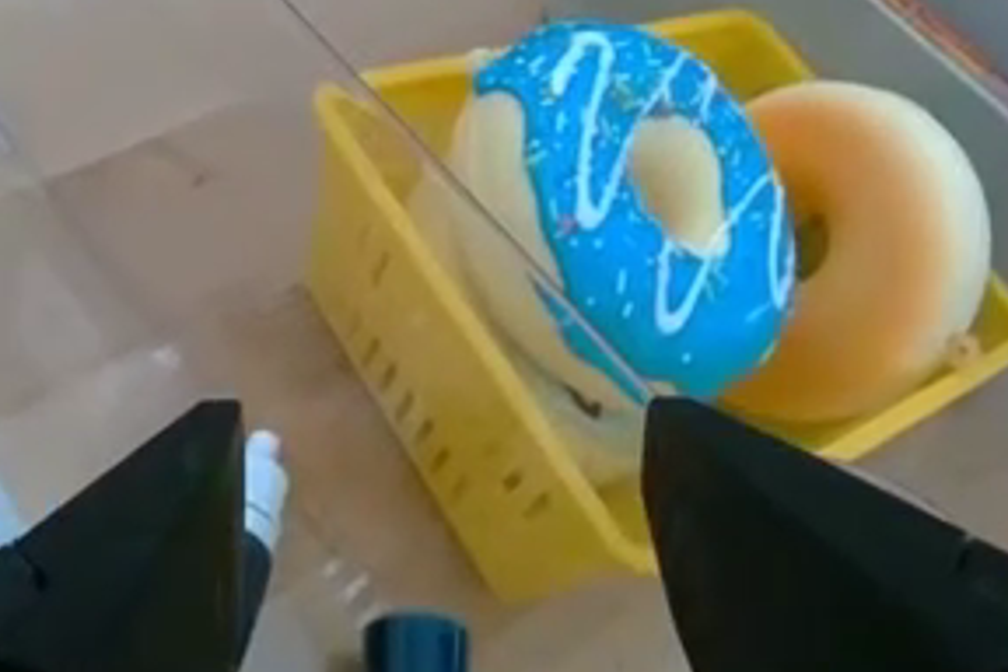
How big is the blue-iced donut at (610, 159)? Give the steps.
True size: about 7.8 cm
Opposite edges: (607, 25), (640, 405)
Apparent size = sqrt((640 - 607)^2 + (405 - 25)^2) = 381 px
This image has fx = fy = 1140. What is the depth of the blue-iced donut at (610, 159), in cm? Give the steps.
Distance from the camera = focal length * true size / apparent size = 1140 * 7.8 / 381 = 23.3 cm
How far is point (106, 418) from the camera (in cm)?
23.3
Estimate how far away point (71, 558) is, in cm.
7.3
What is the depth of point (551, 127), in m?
0.214
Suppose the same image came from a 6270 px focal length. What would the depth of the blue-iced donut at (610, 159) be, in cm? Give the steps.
Distance from the camera = focal length * true size / apparent size = 6270 * 7.8 / 381 = 128.4 cm
